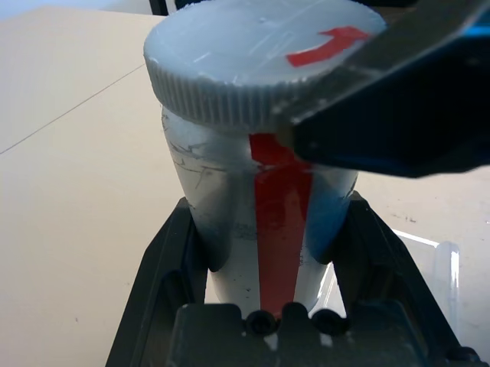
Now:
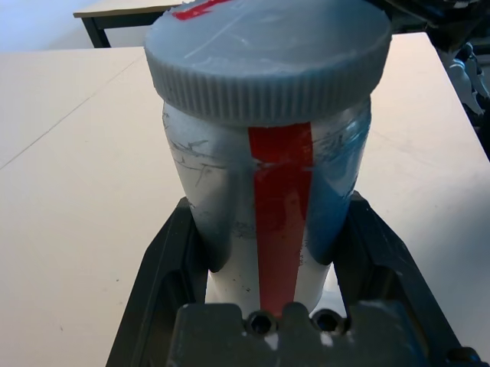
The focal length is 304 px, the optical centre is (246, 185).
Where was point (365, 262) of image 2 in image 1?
on the gripper
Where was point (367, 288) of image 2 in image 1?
on the gripper
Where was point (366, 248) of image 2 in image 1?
on the gripper
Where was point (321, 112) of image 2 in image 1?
on the gripper
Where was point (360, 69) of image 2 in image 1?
on the gripper
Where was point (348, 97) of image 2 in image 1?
on the gripper
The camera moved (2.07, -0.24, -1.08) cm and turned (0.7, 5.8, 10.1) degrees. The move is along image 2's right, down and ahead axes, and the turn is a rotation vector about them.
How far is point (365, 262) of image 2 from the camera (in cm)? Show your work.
Same point in image 1: it moves with the camera, so can't triangulate
Depth by eye ≈ 8.2 cm
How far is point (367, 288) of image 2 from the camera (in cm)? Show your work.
Same point in image 1: it moves with the camera, so can't triangulate
Depth by eye ≈ 8.4 cm
